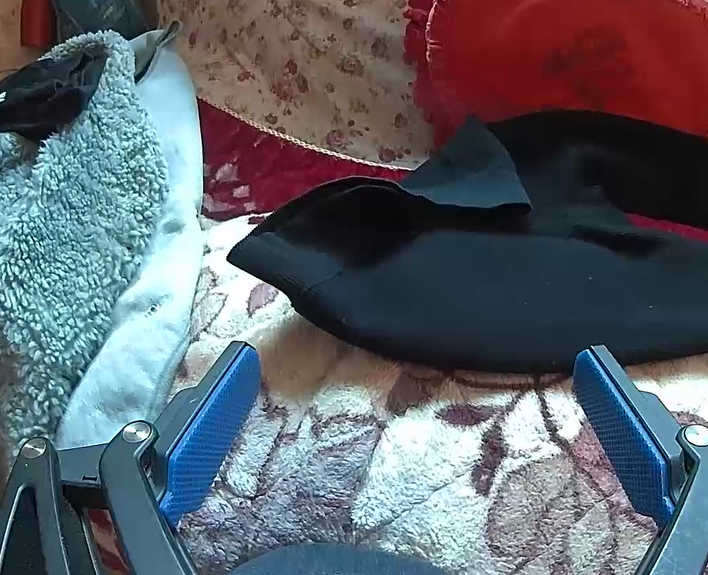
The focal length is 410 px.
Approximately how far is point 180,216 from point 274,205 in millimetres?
98

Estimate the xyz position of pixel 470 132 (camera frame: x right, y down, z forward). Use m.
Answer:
(0.110, -0.149, 0.365)

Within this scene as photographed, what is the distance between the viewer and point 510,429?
0.647 feet

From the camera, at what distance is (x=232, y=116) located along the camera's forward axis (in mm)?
460

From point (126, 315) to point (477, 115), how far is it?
367 millimetres

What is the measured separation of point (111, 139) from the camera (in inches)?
12.99

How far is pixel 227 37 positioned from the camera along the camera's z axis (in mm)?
578

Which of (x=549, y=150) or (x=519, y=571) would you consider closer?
(x=519, y=571)

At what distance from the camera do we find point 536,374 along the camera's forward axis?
21.3cm

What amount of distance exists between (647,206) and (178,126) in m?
0.489

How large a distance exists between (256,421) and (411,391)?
3.53 inches

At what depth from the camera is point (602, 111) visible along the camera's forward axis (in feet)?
1.120

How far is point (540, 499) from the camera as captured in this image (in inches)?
6.74

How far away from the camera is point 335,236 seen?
275 millimetres

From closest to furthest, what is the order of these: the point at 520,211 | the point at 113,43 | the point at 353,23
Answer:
1. the point at 520,211
2. the point at 113,43
3. the point at 353,23

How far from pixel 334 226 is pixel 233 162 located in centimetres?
21.9

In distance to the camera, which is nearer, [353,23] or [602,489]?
[602,489]

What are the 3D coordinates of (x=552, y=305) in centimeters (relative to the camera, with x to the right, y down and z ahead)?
(11.9, 1.3, 22.9)

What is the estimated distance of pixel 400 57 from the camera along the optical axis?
489 millimetres

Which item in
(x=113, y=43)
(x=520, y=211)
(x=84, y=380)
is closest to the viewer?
(x=84, y=380)

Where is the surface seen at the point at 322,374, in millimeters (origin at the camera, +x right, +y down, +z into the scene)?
(-19, 51, 236)

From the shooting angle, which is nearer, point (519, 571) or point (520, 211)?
point (519, 571)

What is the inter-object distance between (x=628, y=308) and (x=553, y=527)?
142 millimetres
